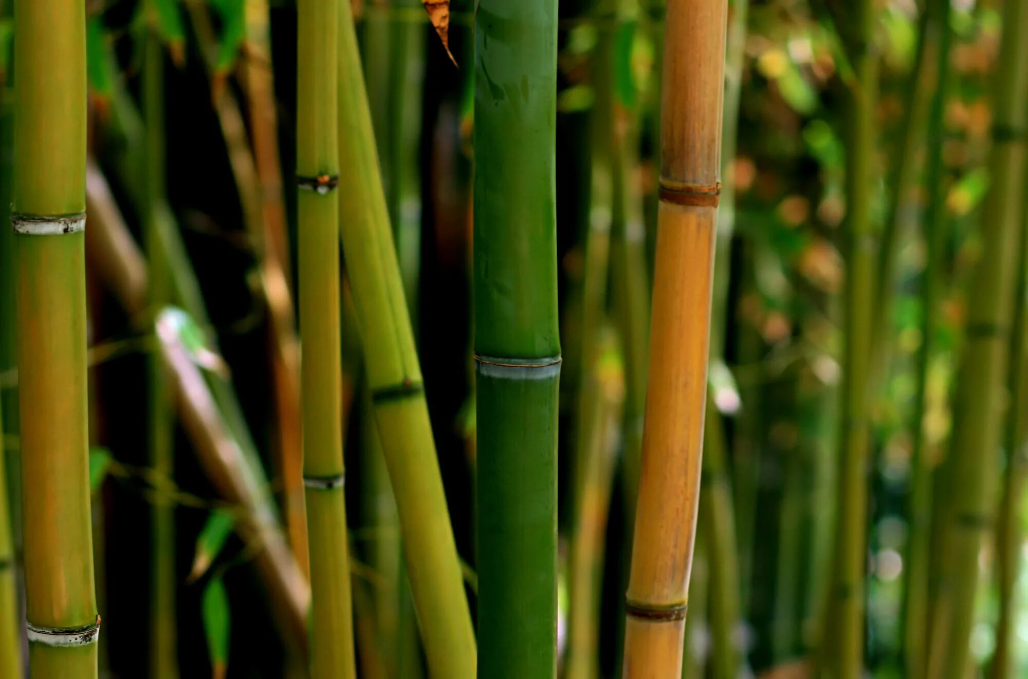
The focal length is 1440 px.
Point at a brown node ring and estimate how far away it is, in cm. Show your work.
Location: (691, 194)
Edge pixels: (660, 192), (719, 195)
Size in the image = √((719 − 660)² + (195 − 192)²) = 59 px
Physical size ≈ 3.0 cm
Depth = focal length × physical size ÷ size in the image = 1440 × 3.0 ÷ 59 = 73.2 cm
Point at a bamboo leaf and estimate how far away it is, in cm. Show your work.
Location: (210, 541)
Edge pixels: (191, 580), (226, 511)
Size in the image = √((226 − 191)² + (580 − 511)²) = 77 px
Physical size ≈ 5.8 cm
Depth = focal length × physical size ÷ size in the image = 1440 × 5.8 ÷ 77 = 108.5 cm
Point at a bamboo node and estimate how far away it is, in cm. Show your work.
Location: (518, 367)
Edge pixels: (475, 366), (559, 368)
Size in the image = √((559 − 475)² + (368 − 366)²) = 84 px
Physical size ≈ 4.1 cm
Depth = focal length × physical size ÷ size in the image = 1440 × 4.1 ÷ 84 = 70.3 cm
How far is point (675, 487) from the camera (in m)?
0.75
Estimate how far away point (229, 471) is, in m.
1.28
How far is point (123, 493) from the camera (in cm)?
139.6
